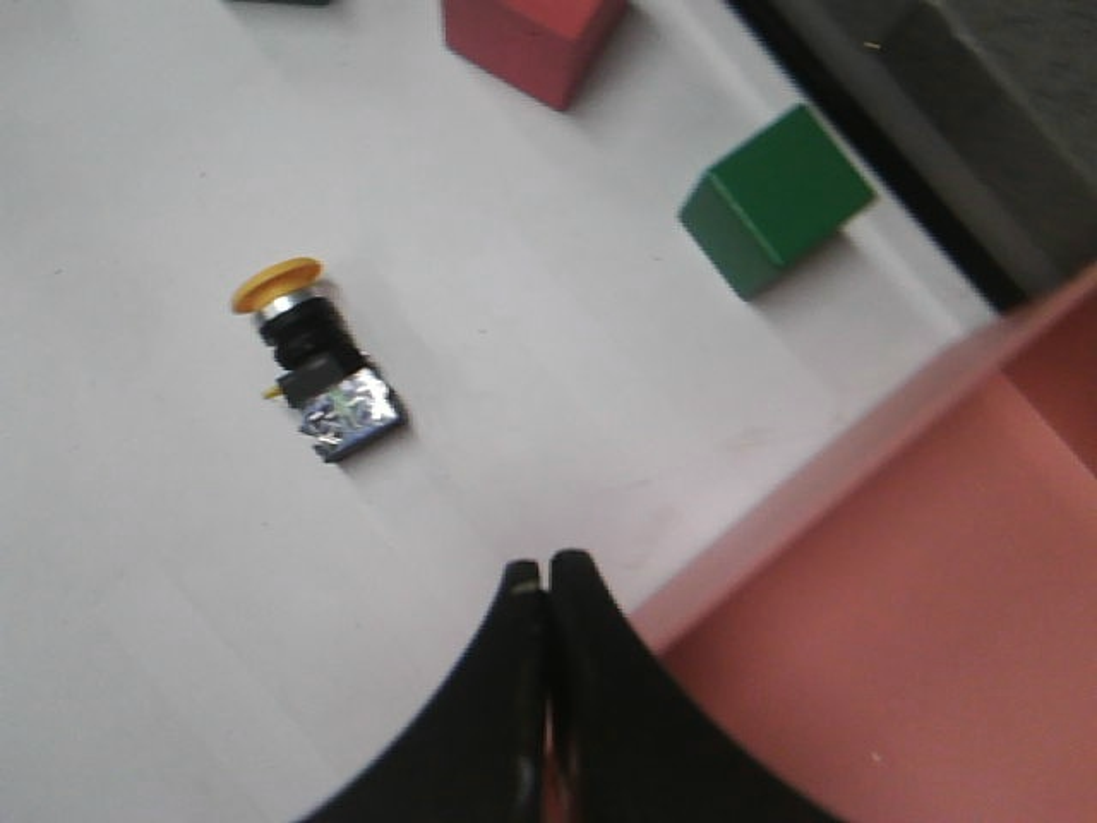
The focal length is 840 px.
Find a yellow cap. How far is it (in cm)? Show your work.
Pixel: (299, 273)
Opposite edges: (232, 304), (318, 261)
Span in pixels = √((318 − 232)² + (304 − 261)²) = 96 px
True span ≈ 3.6 cm
Distance = focal length × true span ÷ span in pixels = 840 × 3.6 ÷ 96 = 31.5 cm
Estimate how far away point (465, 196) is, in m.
0.361
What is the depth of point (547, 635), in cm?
9.2
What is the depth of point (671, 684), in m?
0.081
